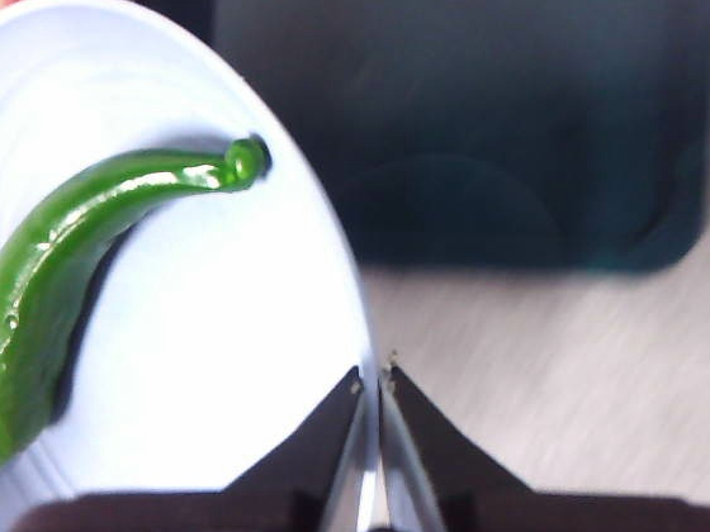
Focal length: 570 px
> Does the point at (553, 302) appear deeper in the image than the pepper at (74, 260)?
yes
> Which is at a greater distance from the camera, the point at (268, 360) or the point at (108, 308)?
It's the point at (108, 308).
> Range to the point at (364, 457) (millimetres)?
The camera is 117 millimetres from the point at (364, 457).
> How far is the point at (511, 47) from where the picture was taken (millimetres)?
The camera is 215 millimetres from the point at (511, 47).
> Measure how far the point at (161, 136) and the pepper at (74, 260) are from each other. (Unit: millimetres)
That's roughly 48 millimetres.
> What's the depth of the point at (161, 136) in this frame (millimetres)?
About 164 millimetres from the camera.
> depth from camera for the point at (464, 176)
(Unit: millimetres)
I'd estimate 224 millimetres.
